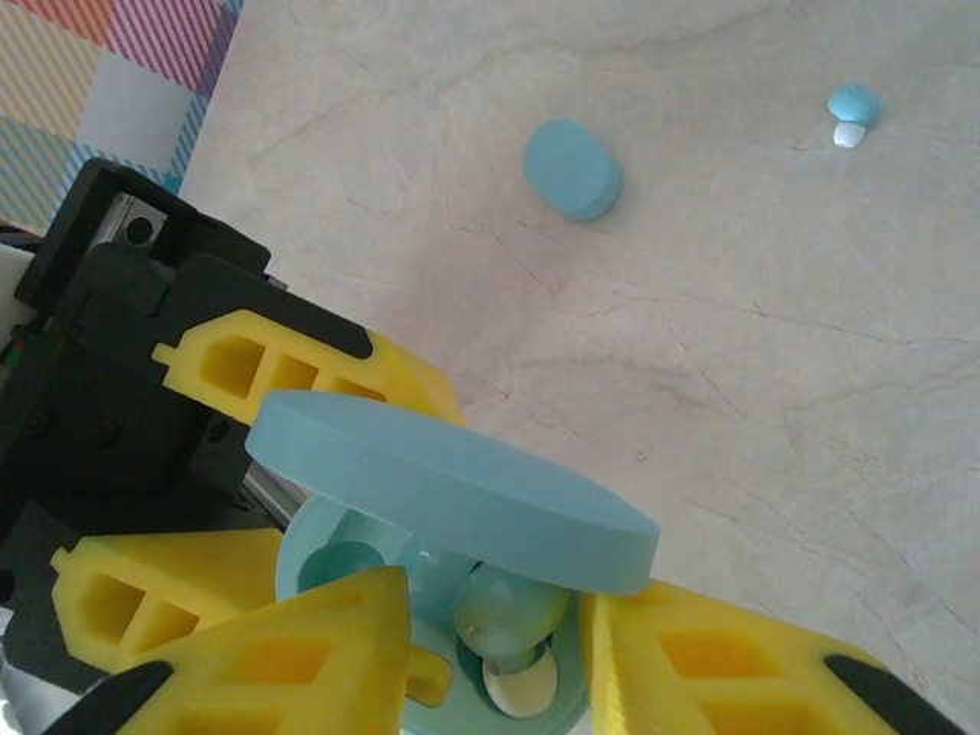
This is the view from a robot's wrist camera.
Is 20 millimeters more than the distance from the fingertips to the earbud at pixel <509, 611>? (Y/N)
Y
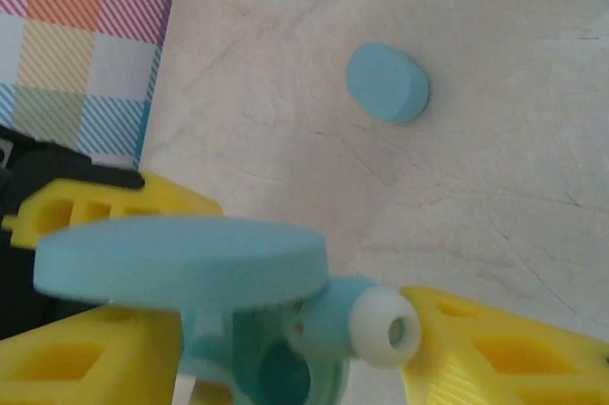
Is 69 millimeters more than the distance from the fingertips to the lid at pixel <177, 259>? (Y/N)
Y
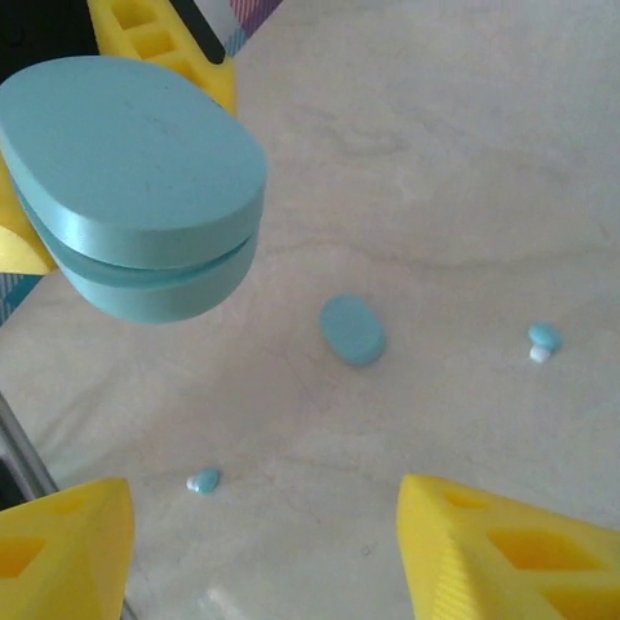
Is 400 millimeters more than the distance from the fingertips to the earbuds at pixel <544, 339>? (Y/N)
Y
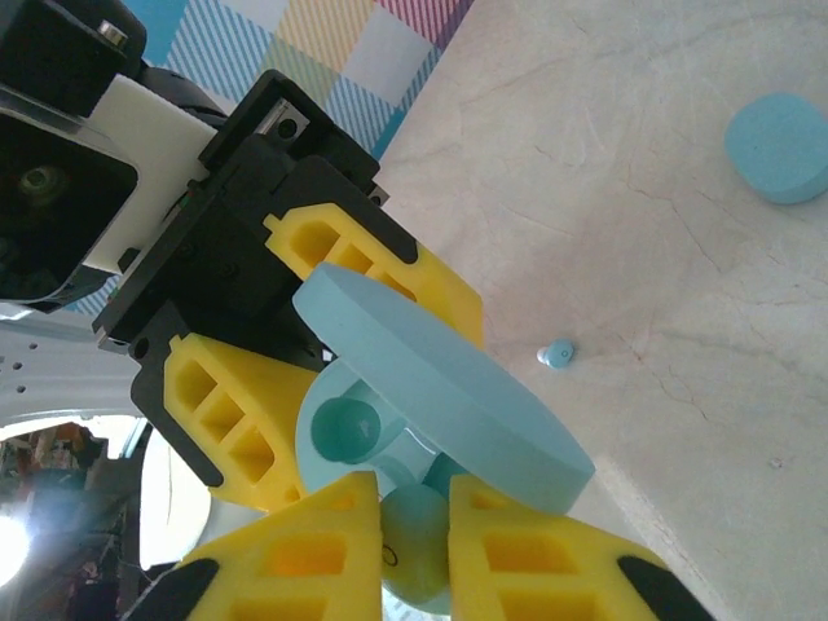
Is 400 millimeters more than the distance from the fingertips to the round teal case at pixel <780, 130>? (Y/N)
Y
